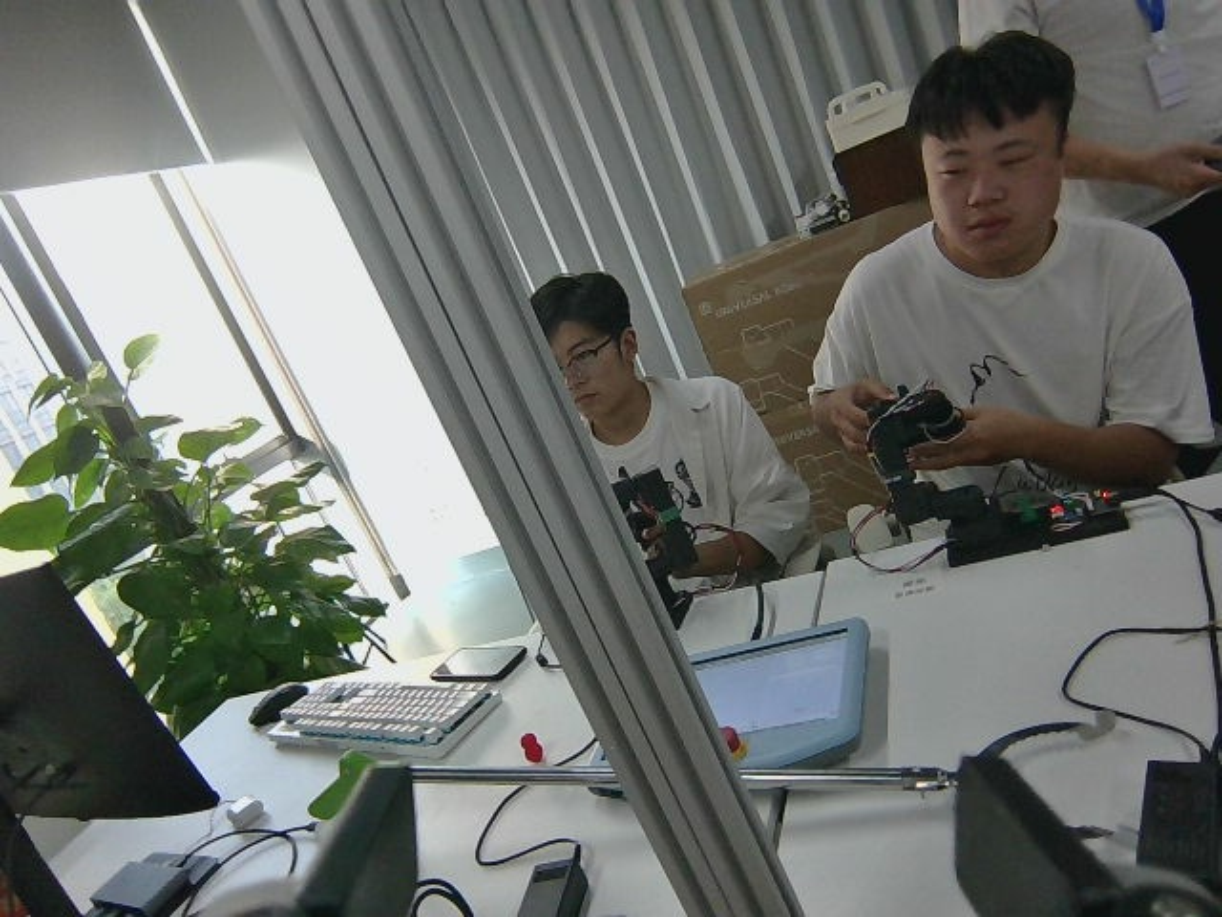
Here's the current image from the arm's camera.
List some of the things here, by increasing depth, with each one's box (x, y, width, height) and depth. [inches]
black power adapter: [1136, 760, 86, 130], 23.1 in
metal rod: [411, 764, 546, 29], 28.9 in
blue tablet device: [691, 619, 178, 149], 35.5 in
black computer monitor: [0, 564, 220, 353], 38.7 in
white keyboard: [267, 680, 233, 78], 46.6 in
black smartphone: [430, 646, 97, 36], 51.9 in
black computer mouse: [248, 682, 59, 46], 59.2 in

